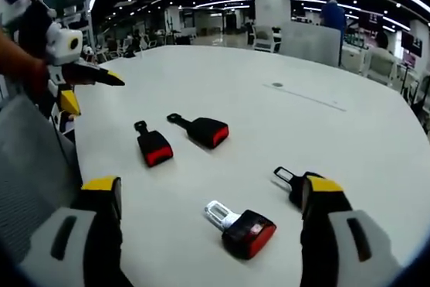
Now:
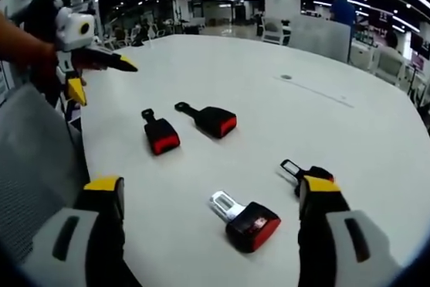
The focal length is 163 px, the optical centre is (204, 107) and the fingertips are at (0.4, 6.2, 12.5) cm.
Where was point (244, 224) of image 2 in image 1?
[240, 232]
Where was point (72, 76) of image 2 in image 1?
[64, 88]
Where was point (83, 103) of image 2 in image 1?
[77, 113]
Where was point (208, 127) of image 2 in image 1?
[201, 137]
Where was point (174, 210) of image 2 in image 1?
[170, 220]
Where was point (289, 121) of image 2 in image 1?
[281, 128]
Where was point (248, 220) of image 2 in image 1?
[243, 228]
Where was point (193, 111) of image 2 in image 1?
[185, 122]
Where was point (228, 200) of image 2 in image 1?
[222, 209]
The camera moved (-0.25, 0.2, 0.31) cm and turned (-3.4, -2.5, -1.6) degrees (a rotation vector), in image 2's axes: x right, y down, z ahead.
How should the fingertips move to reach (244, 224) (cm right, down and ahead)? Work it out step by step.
Same point in image 1: (240, 232)
Lens distortion: too large to triangulate
Depth by eye ≈ 13.3 cm
Right of the camera ≈ 4.1 cm
Down from the camera ≈ 12.1 cm
Offset = (right, down, depth) - fingertips = (4.1, 12.1, 13.3) - (0.4, 6.2, 12.5) = (3.7, 5.9, 0.8) cm
Between the fingers? no
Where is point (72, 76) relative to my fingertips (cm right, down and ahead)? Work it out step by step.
Same point in image 1: (64, 88)
Lens distortion: too large to triangulate
Depth by eye ≈ 19.5 cm
Right of the camera ≈ -21.3 cm
Down from the camera ≈ -5.1 cm
Offset = (right, down, depth) - fingertips = (-21.3, -5.1, 19.5) - (0.4, 6.2, 12.5) = (-21.7, -11.3, 7.0) cm
Between the fingers? no
